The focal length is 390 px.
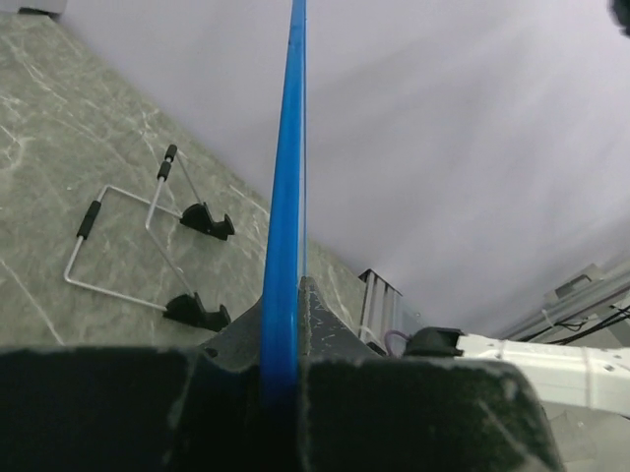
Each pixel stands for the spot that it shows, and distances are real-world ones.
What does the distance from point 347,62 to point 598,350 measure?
504mm

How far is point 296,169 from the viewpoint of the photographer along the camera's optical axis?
9.1 centimetres

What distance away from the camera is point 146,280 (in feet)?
1.399

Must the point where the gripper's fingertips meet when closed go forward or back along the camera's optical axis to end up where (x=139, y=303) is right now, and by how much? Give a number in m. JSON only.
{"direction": "forward", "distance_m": 0.254}

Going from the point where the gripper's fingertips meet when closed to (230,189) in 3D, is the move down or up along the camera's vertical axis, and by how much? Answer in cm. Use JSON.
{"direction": "up", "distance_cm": 10.0}

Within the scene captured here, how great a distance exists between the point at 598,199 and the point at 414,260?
0.320m

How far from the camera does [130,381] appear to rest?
0.033 meters

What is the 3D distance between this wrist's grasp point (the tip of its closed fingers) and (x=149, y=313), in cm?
31.3

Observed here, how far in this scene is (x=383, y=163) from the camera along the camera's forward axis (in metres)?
0.665

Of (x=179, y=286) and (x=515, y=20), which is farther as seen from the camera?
(x=515, y=20)

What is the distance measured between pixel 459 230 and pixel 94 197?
58.3 cm

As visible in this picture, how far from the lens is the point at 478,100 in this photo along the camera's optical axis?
592 millimetres

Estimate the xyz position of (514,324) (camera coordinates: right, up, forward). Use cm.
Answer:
(40.7, -17.4, 77.5)

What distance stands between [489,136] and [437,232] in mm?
189

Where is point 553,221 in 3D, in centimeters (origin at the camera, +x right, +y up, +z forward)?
(41.9, 2.9, 66.6)

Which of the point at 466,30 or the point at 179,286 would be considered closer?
the point at 179,286

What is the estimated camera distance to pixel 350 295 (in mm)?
683

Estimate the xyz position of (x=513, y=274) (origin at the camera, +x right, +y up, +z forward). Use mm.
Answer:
(381, -70, 731)

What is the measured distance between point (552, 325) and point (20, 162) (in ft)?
2.795

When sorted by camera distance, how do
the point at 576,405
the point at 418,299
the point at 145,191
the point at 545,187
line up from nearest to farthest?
1. the point at 576,405
2. the point at 145,191
3. the point at 545,187
4. the point at 418,299

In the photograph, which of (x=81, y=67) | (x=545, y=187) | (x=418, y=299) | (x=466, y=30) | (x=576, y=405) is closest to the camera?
(x=576, y=405)

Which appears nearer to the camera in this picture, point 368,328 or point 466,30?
point 466,30

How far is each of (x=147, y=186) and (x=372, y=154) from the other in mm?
362

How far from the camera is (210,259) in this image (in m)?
0.513

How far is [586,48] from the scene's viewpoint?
53.9cm

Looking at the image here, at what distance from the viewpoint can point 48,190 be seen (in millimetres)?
418

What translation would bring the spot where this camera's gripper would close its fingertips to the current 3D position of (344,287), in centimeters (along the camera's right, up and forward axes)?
(6.0, -7.0, 53.5)
